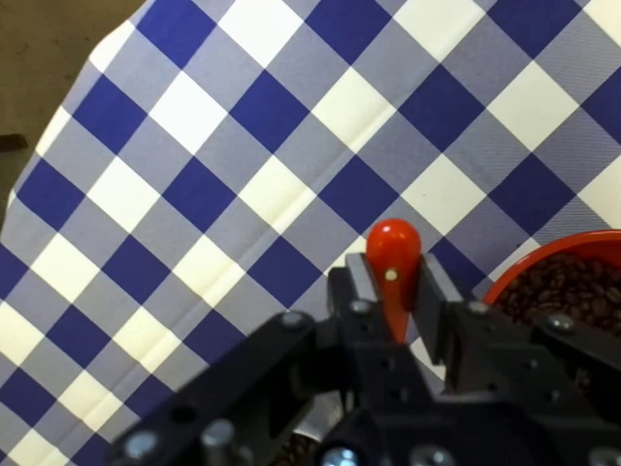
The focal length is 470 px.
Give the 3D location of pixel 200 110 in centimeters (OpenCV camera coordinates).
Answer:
(-8.0, -8.8, 34.1)

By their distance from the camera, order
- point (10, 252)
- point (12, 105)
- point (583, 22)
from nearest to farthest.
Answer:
point (583, 22)
point (10, 252)
point (12, 105)

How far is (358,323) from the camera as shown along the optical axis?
0.397ft

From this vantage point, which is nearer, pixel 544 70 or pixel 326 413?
pixel 544 70

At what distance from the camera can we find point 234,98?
0.337 m

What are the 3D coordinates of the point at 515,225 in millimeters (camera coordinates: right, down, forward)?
(144, -5, 337)

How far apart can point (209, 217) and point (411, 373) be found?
0.930ft

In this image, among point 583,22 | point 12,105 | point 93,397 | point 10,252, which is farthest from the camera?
point 12,105

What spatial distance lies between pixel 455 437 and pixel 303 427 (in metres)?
0.243

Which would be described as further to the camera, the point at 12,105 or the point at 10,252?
the point at 12,105

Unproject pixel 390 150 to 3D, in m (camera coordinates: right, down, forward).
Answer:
(0.056, -0.058, 0.334)

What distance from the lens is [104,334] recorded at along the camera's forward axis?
0.390m

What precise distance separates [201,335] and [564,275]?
0.271m

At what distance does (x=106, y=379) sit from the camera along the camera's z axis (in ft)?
1.311

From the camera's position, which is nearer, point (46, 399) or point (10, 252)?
point (10, 252)

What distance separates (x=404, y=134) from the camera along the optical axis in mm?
331

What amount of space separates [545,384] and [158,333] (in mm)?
341

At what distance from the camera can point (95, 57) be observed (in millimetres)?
340

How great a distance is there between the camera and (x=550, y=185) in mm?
329

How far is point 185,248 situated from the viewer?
366mm

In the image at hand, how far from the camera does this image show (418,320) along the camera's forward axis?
0.554 ft

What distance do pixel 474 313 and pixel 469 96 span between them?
232 mm

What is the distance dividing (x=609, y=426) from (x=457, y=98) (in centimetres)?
27.6
